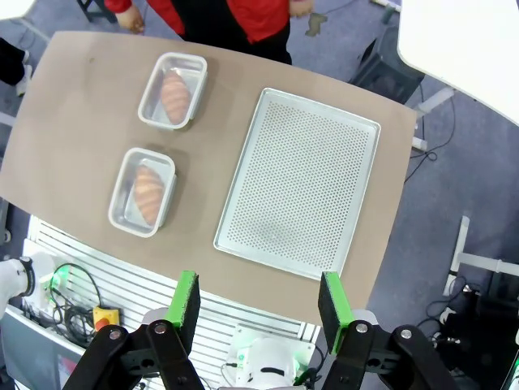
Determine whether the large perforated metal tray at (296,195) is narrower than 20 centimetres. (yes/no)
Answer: no
